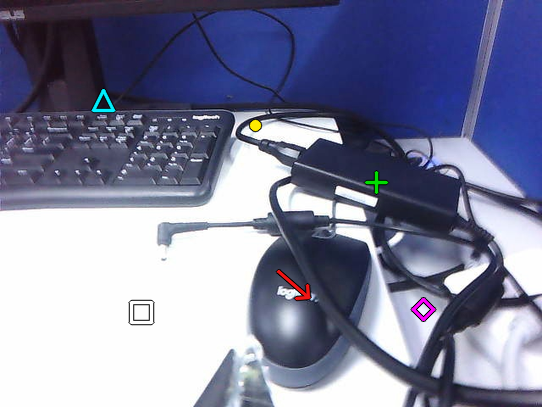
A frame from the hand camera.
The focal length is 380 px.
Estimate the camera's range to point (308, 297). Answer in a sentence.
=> Along the camera's viewing axis, point (308, 297) is 181 millimetres out.
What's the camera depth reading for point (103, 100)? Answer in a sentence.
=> From the viewpoint of this photo, point (103, 100) is 466 millimetres away.
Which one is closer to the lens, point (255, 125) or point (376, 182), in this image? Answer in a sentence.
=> Point (255, 125) and point (376, 182) differ in depth, and the closer of them is point (376, 182).
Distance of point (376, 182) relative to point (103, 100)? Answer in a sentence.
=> The distance separating point (103, 100) and point (376, 182) is roughly 346 millimetres.
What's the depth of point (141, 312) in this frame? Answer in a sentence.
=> From the viewpoint of this photo, point (141, 312) is 225 millimetres away.
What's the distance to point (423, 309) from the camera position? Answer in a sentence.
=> From the viewpoint of this photo, point (423, 309) is 291 millimetres away.
